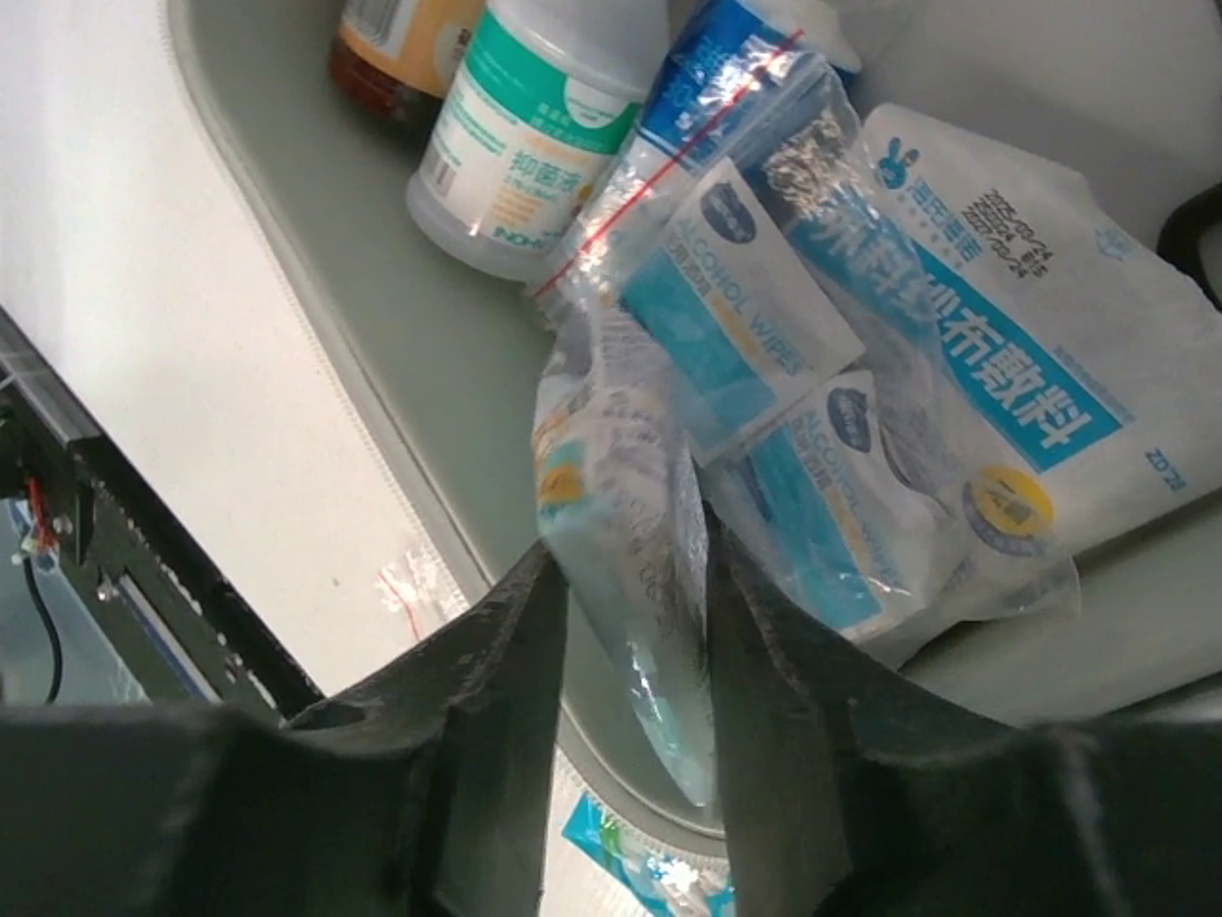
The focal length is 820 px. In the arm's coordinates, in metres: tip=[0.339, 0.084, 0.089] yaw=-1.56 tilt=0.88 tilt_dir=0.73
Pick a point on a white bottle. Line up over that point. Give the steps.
White bottle: pixel (562, 62)
Going straight down, the gripper lands at: (753, 497)
Gap right in the image: about -0.046 m
Gap up in the image: about 0.093 m
Image right, in the arm's axes = (cos(yaw), sin(yaw)) = (cos(-1.56), sin(-1.56)) = (0.011, -1.000)
Image up, in the arm's axes = (-sin(yaw), cos(yaw)) = (1.000, 0.011)
Move = gap right * image right + gap up * image up = -0.046 * (0.011, -1.000) + 0.093 * (1.000, 0.011) = (0.092, 0.047) m
Goal = tip + move = (0.339, 0.084) + (0.092, 0.047) = (0.431, 0.131) m
Distance to move = sqrt(0.092^2 + 0.047^2) = 0.103 m
Lined up already (within 0.02 m)? 0.103 >= 0.02, so no
